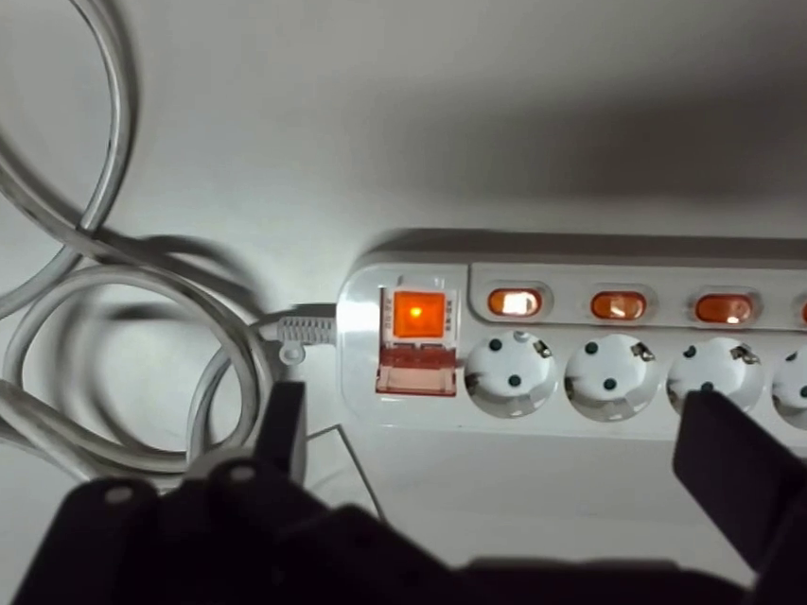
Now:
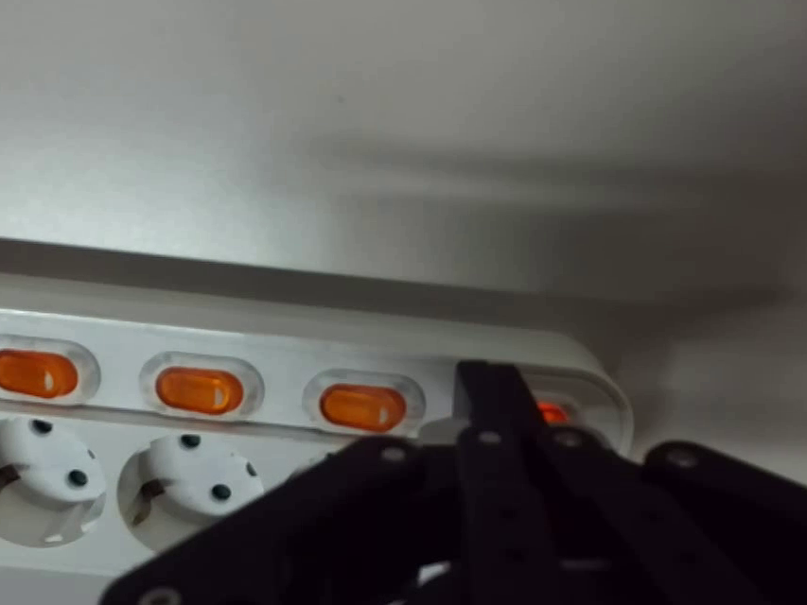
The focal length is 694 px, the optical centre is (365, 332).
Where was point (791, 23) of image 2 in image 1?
out of view
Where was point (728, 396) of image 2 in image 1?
out of view
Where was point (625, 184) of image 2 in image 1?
out of view
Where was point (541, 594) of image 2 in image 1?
on the gripper
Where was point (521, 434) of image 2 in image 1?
on the gripper
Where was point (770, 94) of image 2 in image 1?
out of view
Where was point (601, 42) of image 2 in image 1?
out of view
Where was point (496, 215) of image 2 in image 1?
out of view
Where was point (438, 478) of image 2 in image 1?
on the gripper
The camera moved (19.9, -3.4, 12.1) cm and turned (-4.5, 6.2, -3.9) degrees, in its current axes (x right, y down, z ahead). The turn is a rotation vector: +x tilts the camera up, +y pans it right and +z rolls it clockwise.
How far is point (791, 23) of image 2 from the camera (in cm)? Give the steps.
In image 1: out of view, so can't triangulate
Depth ≈ 18.0 cm
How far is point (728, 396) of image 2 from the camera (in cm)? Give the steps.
In image 1: out of view, so can't triangulate
Depth ≈ 21.8 cm
